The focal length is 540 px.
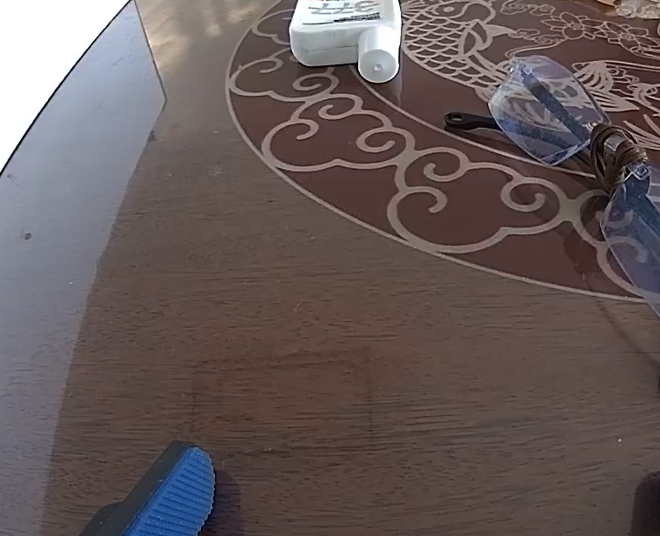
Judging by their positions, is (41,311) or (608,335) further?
(41,311)

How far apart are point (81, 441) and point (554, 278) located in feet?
0.450

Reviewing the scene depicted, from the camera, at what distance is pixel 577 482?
0.101 m

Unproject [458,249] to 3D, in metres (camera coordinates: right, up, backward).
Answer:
(0.036, 0.005, -0.149)

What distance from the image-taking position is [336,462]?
0.116 m

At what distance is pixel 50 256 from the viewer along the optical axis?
17.8 cm

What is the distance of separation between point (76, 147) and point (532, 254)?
198mm

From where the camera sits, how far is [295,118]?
0.666 ft

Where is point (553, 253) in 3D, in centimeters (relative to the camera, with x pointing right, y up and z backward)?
(6.3, 0.4, -14.2)

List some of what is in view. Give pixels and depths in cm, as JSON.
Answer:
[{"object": "table", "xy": [361, 388], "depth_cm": 12.7}, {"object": "white bottle", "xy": [348, 16], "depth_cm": 22.6}]

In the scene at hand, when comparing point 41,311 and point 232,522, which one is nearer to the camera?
point 232,522

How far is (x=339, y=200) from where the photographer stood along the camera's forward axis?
0.169 meters

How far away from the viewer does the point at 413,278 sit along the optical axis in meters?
0.145

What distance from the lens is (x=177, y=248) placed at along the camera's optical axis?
168 millimetres

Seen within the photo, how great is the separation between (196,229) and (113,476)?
0.270 ft

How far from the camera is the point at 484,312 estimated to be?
0.440ft

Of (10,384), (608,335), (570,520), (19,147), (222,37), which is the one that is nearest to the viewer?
(570,520)

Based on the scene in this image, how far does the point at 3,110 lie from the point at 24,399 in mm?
160
